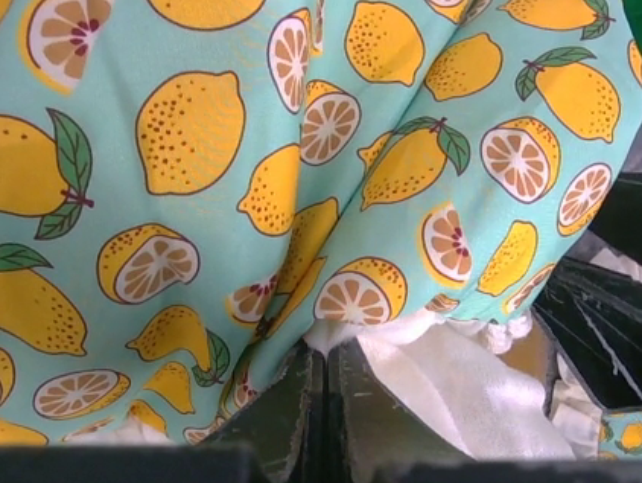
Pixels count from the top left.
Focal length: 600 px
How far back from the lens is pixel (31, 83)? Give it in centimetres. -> 13cm
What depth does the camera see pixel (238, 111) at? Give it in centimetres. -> 14cm
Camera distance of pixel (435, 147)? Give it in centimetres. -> 15cm
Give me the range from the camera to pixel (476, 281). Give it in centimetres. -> 15cm
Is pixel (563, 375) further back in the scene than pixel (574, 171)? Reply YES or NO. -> YES
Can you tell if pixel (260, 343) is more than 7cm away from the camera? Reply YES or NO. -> YES
